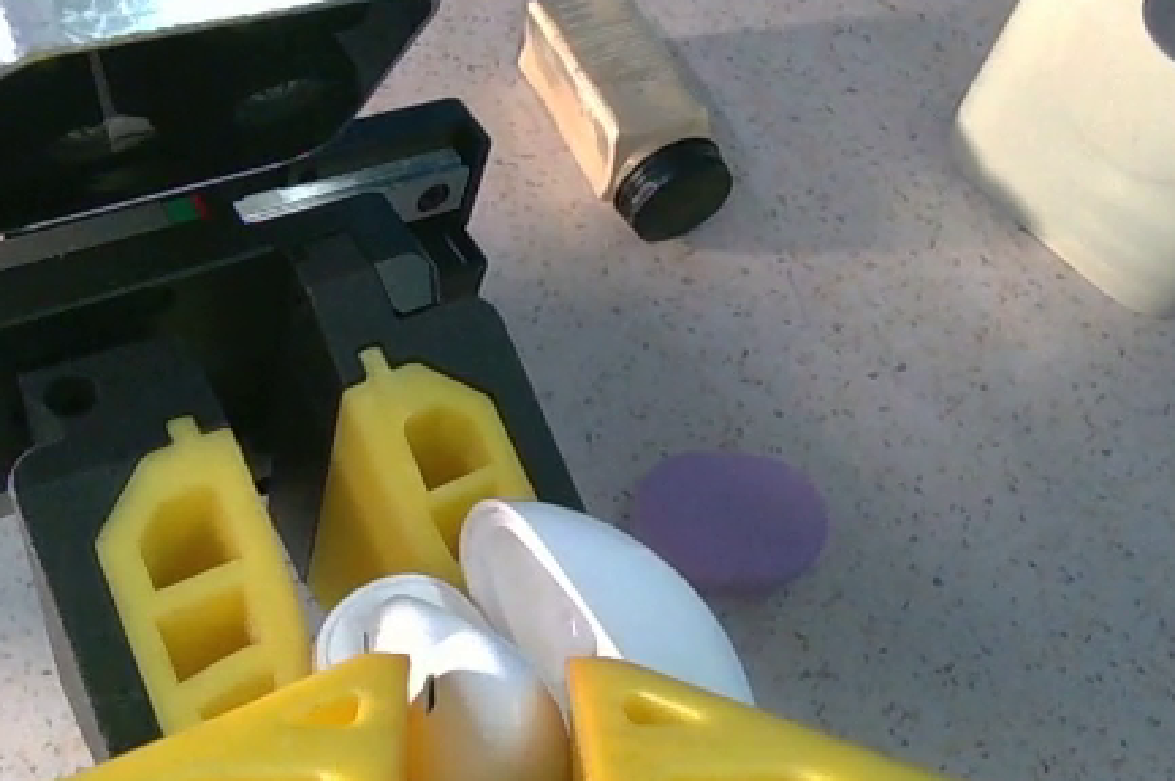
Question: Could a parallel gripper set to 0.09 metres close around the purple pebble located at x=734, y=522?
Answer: Yes

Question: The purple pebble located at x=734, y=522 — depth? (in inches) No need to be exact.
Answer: 13 inches.

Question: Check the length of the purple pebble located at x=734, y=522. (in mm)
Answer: Approximately 60 millimetres.

